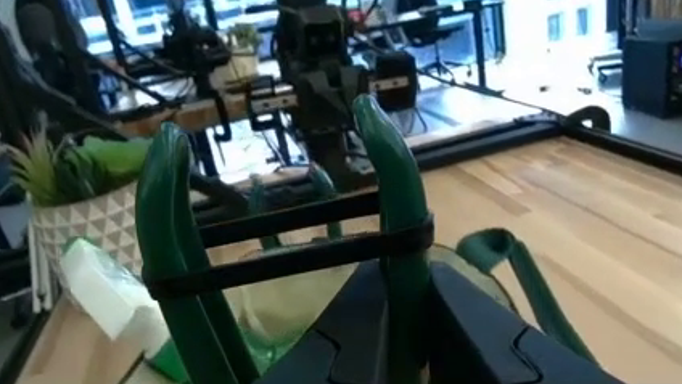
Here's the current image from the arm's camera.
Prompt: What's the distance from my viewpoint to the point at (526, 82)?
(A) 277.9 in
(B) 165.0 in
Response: (B) 165.0 in

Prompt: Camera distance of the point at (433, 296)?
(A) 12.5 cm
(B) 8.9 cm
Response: (B) 8.9 cm

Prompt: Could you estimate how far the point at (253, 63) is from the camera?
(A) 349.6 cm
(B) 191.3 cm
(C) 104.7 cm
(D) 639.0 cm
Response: (B) 191.3 cm

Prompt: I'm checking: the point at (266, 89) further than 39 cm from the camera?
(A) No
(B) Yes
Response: (B) Yes

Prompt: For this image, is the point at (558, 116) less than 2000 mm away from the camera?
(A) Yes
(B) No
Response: (A) Yes

